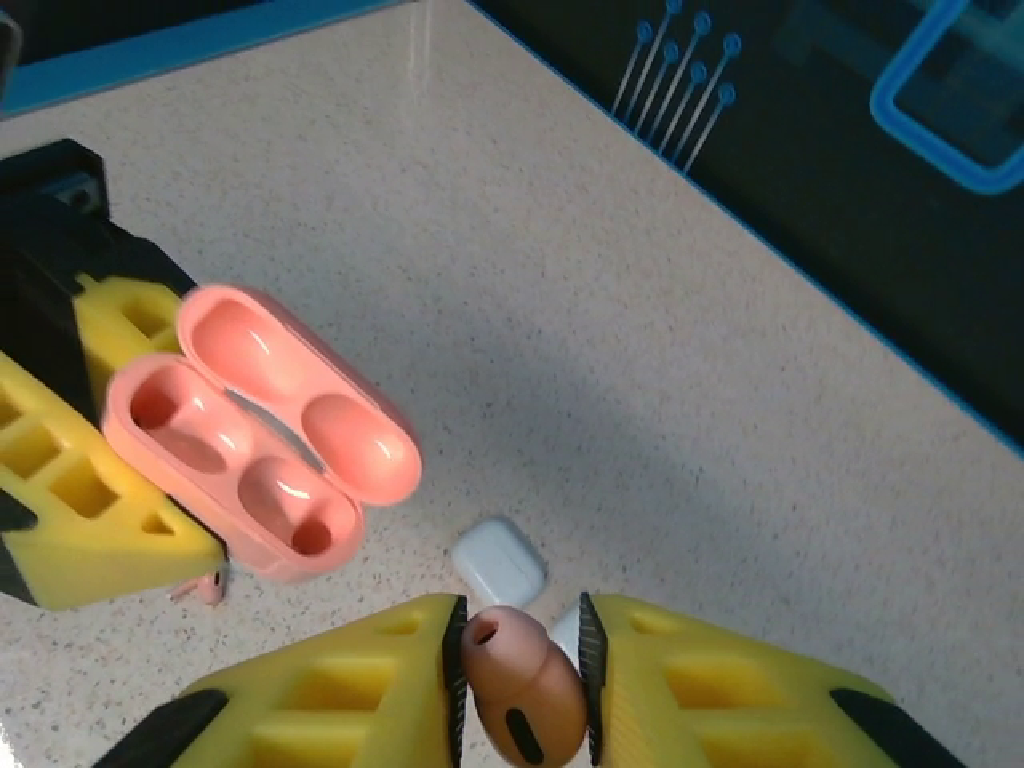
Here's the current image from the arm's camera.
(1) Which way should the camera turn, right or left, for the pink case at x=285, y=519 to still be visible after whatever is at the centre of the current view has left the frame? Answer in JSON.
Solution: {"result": "left"}
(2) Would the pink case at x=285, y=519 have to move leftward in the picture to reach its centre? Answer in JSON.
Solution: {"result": "no"}
